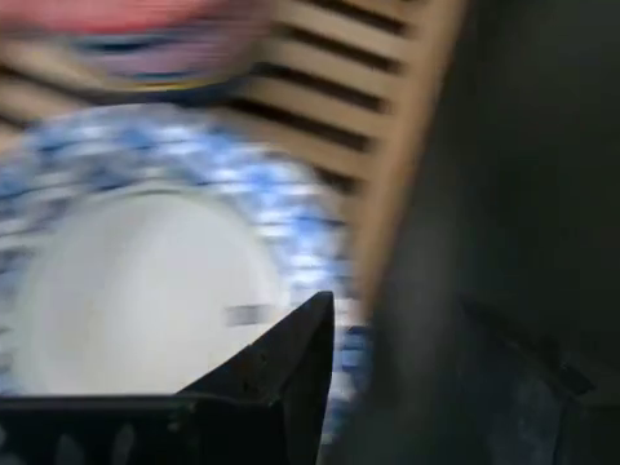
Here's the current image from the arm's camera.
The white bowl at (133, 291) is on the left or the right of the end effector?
Left.

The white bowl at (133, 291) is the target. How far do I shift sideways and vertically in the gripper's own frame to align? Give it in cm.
Left 12.9 centimetres; down 4.7 centimetres.

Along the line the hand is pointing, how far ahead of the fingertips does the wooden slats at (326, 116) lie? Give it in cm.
15.2 centimetres.

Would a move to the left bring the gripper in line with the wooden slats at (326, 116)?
Yes.

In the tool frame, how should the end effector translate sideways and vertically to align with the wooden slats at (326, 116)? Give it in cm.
Left 2.8 centimetres; up 3.8 centimetres.

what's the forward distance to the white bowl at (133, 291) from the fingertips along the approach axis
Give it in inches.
4.0 inches.

